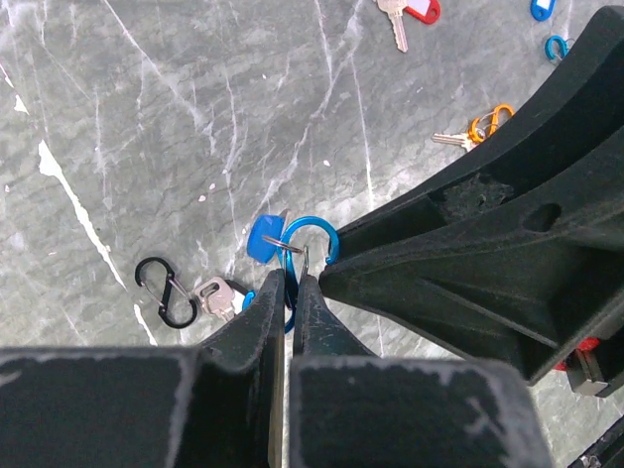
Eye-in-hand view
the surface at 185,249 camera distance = 257 mm.
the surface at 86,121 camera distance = 241 mm.
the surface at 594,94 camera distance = 106 mm.
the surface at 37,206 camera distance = 231 mm.
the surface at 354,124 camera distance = 297 mm.
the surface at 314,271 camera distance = 283 mm.
